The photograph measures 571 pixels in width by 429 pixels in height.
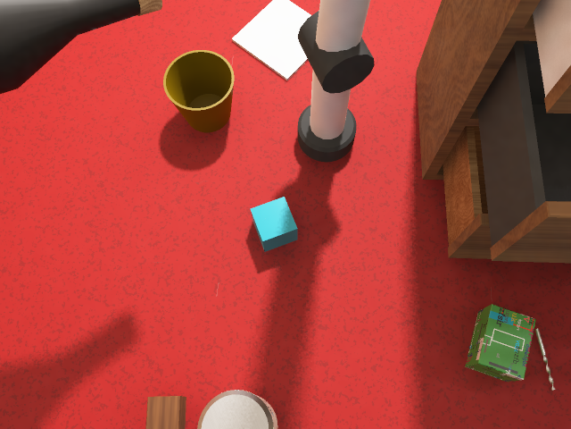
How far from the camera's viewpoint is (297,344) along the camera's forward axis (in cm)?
60.1

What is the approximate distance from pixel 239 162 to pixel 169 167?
0.294 feet

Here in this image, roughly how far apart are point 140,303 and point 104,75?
320mm

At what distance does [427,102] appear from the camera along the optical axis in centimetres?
64.9

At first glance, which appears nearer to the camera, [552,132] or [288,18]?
[552,132]

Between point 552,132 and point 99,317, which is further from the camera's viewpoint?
point 99,317

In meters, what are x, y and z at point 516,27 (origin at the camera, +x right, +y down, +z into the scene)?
(0.174, -0.141, 0.403)

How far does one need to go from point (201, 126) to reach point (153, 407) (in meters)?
0.333

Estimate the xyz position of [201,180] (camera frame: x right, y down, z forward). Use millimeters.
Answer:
(-106, -42, 672)

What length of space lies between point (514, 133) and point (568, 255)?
0.114 metres

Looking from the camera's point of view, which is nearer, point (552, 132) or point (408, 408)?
point (552, 132)

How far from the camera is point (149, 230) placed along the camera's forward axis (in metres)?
0.650

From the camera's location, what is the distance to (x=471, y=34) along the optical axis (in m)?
0.486

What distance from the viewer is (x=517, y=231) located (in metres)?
0.422

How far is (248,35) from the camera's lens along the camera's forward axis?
2.433 feet

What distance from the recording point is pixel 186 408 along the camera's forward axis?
0.579 metres

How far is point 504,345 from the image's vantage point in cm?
55.2
